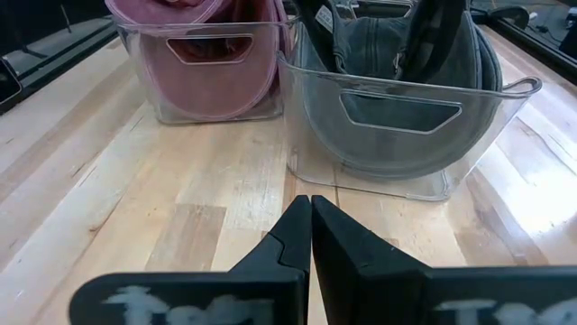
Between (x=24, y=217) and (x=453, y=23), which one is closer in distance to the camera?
(x=24, y=217)

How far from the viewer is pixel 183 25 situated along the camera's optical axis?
266 millimetres

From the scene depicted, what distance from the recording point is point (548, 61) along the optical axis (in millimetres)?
471

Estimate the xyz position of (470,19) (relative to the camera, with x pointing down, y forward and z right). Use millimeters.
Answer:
(-125, 253, 160)

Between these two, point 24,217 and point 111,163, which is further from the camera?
point 111,163

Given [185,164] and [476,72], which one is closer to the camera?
[476,72]

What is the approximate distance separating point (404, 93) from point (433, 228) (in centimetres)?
10.9

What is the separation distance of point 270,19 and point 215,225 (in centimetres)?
20.6

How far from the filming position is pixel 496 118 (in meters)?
0.206

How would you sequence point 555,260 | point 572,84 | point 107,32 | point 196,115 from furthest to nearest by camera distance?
point 107,32
point 572,84
point 196,115
point 555,260

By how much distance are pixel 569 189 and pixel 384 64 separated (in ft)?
0.704

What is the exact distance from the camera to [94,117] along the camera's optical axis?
329mm

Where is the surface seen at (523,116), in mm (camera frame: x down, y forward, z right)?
(-57, 354, 289)

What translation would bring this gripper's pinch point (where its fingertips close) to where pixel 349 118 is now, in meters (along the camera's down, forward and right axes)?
(-0.052, 0.113, 0.037)

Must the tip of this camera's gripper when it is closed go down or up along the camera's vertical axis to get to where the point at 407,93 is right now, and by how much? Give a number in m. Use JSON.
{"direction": "up", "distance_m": 0.065}

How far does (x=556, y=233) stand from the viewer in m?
0.227

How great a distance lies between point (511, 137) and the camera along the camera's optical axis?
1.055 feet

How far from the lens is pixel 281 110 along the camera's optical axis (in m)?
0.345

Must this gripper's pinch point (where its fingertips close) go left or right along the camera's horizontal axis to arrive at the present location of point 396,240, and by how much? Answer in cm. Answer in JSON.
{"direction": "right", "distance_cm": 7.2}

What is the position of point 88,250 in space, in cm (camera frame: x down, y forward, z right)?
(6.3, 20.7, -14.1)

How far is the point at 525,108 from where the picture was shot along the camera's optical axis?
36.7cm

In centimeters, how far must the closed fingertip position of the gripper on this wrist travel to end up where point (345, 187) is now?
15.6

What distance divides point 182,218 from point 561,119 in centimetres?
44.2

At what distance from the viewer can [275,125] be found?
0.326 meters

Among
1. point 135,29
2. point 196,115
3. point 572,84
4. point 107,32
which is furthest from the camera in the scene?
point 107,32

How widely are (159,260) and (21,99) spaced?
12.01 inches

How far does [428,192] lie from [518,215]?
7.2cm
